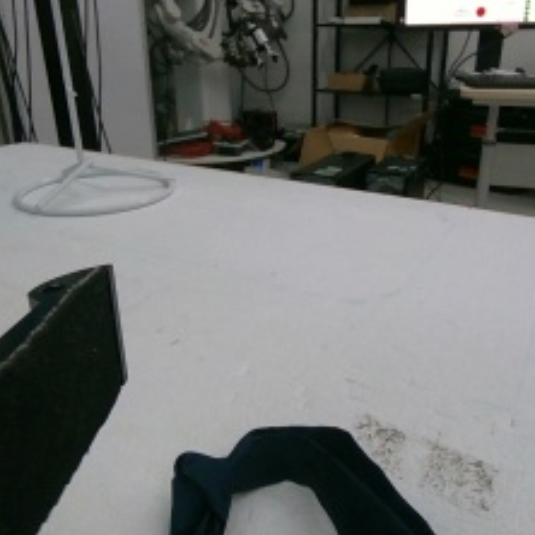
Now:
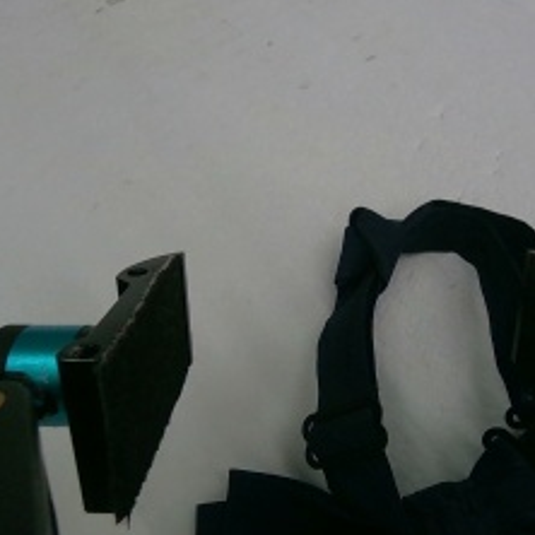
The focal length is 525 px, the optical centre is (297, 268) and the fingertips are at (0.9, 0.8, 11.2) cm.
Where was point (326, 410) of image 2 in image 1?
out of view
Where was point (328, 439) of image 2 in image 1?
out of view
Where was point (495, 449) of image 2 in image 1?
out of view
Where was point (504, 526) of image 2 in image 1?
out of view
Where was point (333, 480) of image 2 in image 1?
out of view
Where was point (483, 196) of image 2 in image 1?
[299, 425]
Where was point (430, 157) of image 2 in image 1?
[244, 406]
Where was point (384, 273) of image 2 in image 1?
[220, 511]
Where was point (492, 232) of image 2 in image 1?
[317, 447]
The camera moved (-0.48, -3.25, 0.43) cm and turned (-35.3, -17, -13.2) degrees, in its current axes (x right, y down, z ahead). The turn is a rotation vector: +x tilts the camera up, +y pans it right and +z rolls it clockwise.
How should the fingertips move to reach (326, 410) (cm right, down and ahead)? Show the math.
Match in image 1: out of view, so can't triangulate
Depth by eye ≈ 13.4 cm
Right of the camera = (x − centre x) × depth / focal length = (326 − 297) × 13.4 / 525 = 0.7 cm
Down from the camera = (y − centre y) × depth / focal length = (410 − 268) × 13.4 / 525 = 3.6 cm
From the fingertips = (right, down, depth) − fingertips = (0.7, 3.6, 13.4) − (0.9, 0.8, 11.2) = (-0.2, 2.8, 2.2) cm
Between the fingers? no
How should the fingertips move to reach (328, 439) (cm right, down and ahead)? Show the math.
Match in image 1: out of view, so can't triangulate
Depth by eye ≈ 12.9 cm
Right of the camera = (x − centre x) × depth / focal length = (328 − 297) × 12.9 / 525 = 0.8 cm
Down from the camera = (y − centre y) × depth / focal length = (439 − 268) × 12.9 / 525 = 4.2 cm
From the fingertips = (right, down, depth) − fingertips = (0.8, 4.2, 12.9) − (0.9, 0.8, 11.2) = (-0.1, 3.4, 1.7) cm
Between the fingers? no
